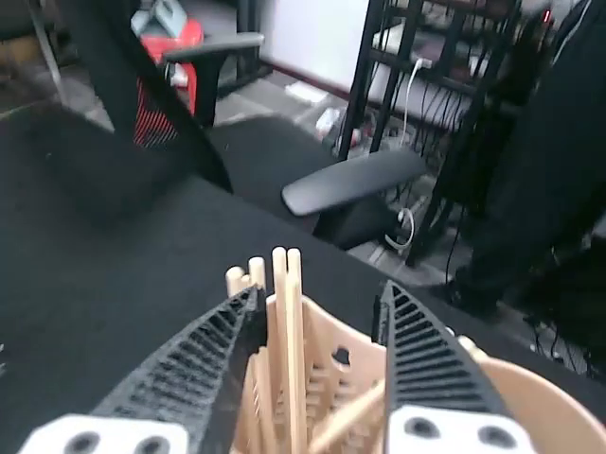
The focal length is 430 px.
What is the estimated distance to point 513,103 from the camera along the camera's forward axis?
0.97 metres

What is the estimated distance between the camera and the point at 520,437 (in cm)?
7.5

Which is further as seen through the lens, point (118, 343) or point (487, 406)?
point (118, 343)

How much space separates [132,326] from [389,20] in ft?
2.65

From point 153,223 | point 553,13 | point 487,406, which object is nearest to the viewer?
point 487,406

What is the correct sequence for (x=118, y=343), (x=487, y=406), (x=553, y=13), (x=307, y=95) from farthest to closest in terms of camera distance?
(x=307, y=95)
(x=553, y=13)
(x=118, y=343)
(x=487, y=406)

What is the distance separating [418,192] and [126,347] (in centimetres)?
118.4

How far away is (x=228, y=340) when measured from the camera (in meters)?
0.10

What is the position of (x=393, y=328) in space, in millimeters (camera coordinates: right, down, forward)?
(23, 26, 104)

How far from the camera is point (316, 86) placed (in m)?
1.92

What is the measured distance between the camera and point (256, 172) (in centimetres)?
70.7

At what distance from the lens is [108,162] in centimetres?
48.1

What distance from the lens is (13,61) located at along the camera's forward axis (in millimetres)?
1787

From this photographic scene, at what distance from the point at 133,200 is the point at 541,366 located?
0.40 metres

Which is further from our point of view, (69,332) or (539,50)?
(539,50)

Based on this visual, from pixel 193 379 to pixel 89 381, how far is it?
26.7 cm

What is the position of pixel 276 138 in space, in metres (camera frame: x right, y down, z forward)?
(-0.038, -0.150, 0.785)

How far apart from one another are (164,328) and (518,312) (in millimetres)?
1070

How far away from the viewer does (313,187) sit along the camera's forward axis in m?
0.55

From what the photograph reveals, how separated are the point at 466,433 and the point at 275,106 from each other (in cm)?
179.8

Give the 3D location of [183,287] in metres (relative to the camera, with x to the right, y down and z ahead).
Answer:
(-0.100, 0.058, 0.376)

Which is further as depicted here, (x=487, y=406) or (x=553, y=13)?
(x=553, y=13)

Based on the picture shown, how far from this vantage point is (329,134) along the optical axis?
153.8 centimetres
